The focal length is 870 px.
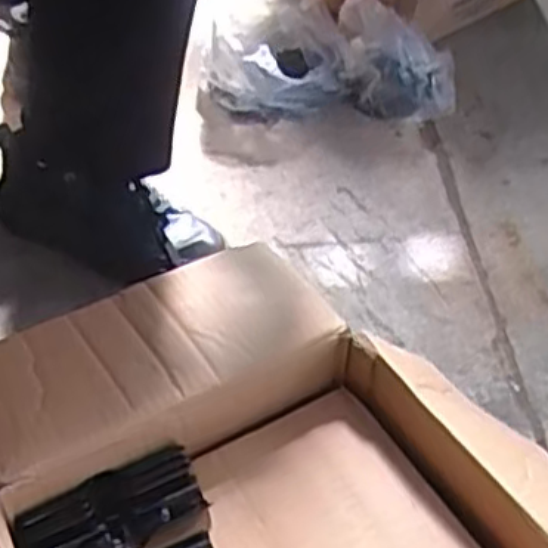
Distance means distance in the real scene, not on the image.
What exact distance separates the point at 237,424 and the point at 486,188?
521mm

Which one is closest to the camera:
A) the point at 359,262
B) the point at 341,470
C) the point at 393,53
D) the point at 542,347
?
the point at 341,470

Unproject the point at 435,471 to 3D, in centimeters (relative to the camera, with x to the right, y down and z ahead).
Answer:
(12.6, 15.5, 66.7)

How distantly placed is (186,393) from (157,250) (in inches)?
11.64

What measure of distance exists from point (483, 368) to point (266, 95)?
1.517 ft

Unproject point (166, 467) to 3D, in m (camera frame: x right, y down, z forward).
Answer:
(-0.082, 0.147, 0.661)

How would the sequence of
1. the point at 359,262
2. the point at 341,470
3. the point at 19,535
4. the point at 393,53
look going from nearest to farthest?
the point at 19,535
the point at 341,470
the point at 359,262
the point at 393,53

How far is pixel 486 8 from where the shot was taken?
1318 mm

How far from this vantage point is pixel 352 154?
1.122 metres

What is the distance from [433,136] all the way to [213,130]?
0.950 feet

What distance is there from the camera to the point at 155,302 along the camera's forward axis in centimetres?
72.2

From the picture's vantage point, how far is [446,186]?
107.3 centimetres

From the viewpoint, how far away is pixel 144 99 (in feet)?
2.730

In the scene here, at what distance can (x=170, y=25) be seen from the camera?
75.9 cm

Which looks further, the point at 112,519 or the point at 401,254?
the point at 401,254

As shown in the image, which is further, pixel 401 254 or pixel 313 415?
pixel 401 254

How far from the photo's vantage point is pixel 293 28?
4.002ft

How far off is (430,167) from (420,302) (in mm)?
243

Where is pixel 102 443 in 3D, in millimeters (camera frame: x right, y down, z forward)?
(-125, 124, 638)

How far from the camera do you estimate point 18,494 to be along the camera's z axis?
0.608 meters

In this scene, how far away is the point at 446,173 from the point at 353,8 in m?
0.262

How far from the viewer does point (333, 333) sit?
719mm

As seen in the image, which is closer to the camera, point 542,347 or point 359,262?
point 542,347
